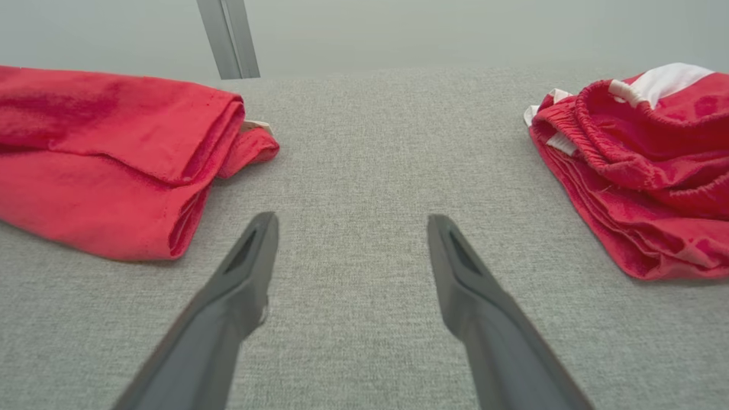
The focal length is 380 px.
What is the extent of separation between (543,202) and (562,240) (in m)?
0.029

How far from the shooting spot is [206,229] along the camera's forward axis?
0.212 m

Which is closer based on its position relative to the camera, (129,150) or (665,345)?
(665,345)

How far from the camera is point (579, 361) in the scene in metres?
0.159

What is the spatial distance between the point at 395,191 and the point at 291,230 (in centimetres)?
6.8

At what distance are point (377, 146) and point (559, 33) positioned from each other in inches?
23.34

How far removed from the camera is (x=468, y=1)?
24.97 inches

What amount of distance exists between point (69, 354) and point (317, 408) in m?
0.118

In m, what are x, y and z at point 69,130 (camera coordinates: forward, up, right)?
(0.222, 0.048, -0.188)

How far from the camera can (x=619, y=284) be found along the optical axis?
0.184 meters

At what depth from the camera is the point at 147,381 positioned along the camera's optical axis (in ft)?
0.193

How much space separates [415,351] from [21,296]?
203mm

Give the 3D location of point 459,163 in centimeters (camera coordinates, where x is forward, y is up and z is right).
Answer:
(25.4, 2.8, 6.2)

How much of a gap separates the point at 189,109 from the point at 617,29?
76.6 cm

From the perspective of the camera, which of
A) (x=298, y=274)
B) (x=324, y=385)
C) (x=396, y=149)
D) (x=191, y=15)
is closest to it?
(x=324, y=385)

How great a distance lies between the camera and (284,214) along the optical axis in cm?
21.9

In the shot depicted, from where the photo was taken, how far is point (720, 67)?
2.416 feet

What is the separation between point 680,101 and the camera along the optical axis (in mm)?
234

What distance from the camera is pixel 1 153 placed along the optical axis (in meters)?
0.212

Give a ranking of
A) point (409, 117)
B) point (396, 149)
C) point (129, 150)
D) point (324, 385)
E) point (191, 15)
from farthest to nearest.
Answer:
point (191, 15), point (409, 117), point (396, 149), point (129, 150), point (324, 385)

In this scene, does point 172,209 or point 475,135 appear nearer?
point 172,209

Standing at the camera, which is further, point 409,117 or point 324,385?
point 409,117

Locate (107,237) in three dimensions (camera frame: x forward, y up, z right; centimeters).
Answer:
(18.7, -1.8, -13.5)
